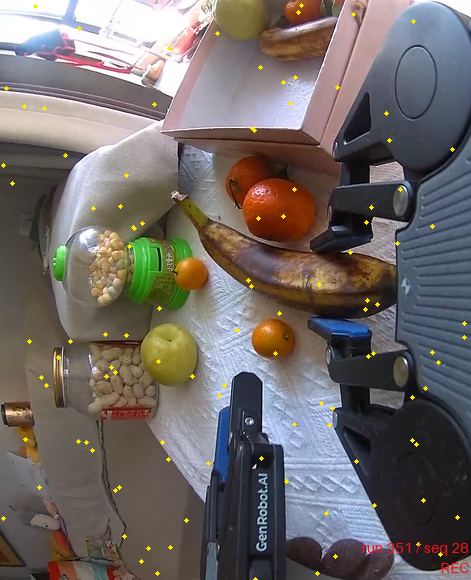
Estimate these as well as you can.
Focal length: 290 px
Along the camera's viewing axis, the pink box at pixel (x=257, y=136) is 16.2 cm out.
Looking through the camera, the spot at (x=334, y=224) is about 9.9 cm away.
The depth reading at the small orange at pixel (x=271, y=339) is 19.7 cm.
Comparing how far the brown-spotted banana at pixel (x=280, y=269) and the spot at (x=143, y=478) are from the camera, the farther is the spot at (x=143, y=478).
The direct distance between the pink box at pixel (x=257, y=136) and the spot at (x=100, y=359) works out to 32.4 cm.
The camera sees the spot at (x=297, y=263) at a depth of 13.5 cm.
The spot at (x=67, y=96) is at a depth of 37.5 cm.
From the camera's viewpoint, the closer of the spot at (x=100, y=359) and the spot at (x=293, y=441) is the spot at (x=293, y=441).
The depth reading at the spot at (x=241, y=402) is 15.3 cm.
